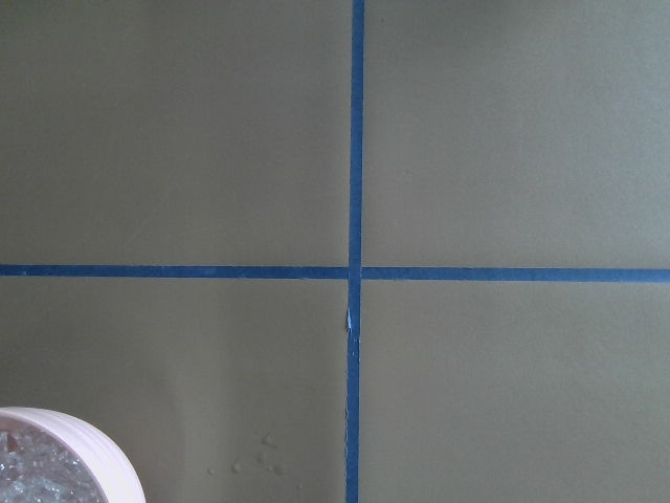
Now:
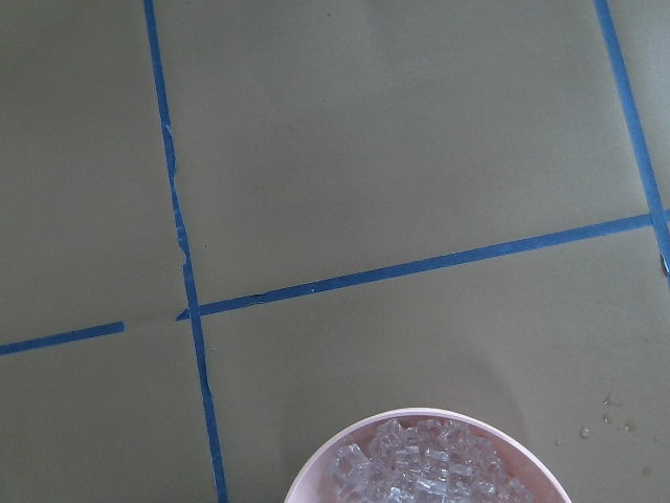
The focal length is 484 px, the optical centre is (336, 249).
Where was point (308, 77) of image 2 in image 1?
[71, 57]
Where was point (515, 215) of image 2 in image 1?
[227, 241]
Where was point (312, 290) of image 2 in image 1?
[23, 273]
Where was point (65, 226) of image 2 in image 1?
out of view
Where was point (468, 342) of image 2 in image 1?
[154, 355]
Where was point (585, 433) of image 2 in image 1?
[237, 467]
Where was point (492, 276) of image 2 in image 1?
[191, 296]
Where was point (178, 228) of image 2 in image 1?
out of view
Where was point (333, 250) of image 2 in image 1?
[52, 237]
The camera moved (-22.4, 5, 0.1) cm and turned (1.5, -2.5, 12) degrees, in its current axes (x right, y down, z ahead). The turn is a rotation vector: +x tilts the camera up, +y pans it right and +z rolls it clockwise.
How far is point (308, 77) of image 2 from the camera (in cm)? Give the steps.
Same point in image 1: (71, 57)
Lens distortion: small
Corrected for the turn = (71, 57) rotated by (-1.5, 2.5, -12) degrees = (68, 131)
Shift in x = 68 - 308 = -240 px
Pixels from centre = 68 - 336 = -268 px
Depth = (focal length · move right - pixels from centre · move ahead) / shift = (484 · (-22.4) - (-268) · 0.1) / (-240) = (-10841.6 - (-26.8)) / (-240) = -10814.8 / (-240) = 45.1 cm
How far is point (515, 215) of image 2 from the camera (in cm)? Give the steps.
Same point in image 1: (227, 241)
Lens distortion: small
Corrected for the turn = (227, 241) rotated by (-1.5, 2.5, -12) degrees = (251, 274)
Shift in x = 251 - 515 = -264 px
Pixels from centre = 251 - 336 = -85 px
Depth = (focal length · move right - pixels from centre · move ahead) / shift = (484 · (-22.4) - (-85) · 0.1) / (-264) = (-10841.6 - (-8.5)) / (-264) = -10833.1 / (-264) = 41.0 cm
